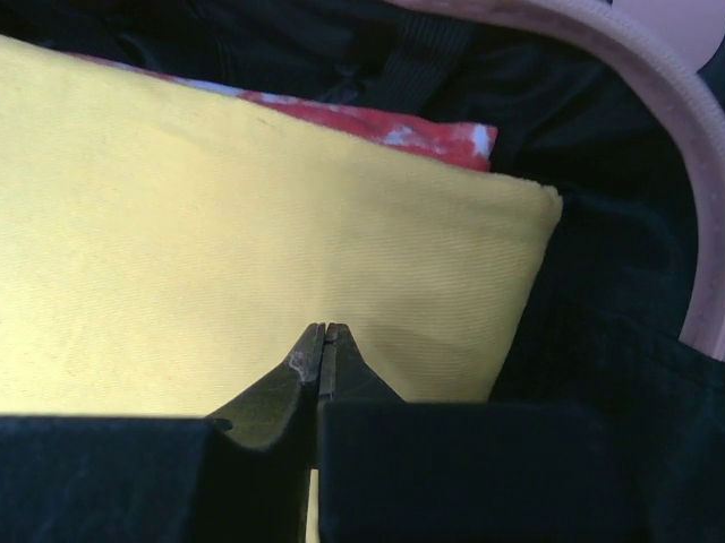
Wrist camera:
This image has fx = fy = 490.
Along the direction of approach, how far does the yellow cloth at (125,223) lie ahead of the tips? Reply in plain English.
It's 47 millimeters.
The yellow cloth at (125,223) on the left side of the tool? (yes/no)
Yes.
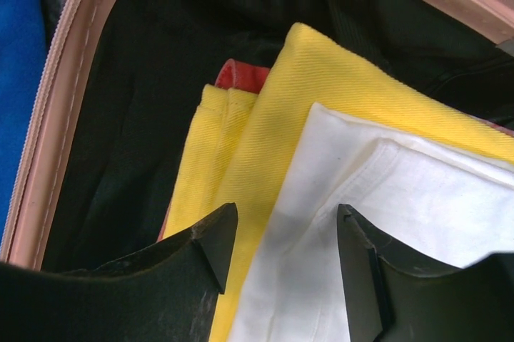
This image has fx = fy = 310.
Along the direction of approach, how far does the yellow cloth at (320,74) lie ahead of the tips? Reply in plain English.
It's 43 millimeters.
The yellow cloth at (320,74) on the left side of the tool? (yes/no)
No.
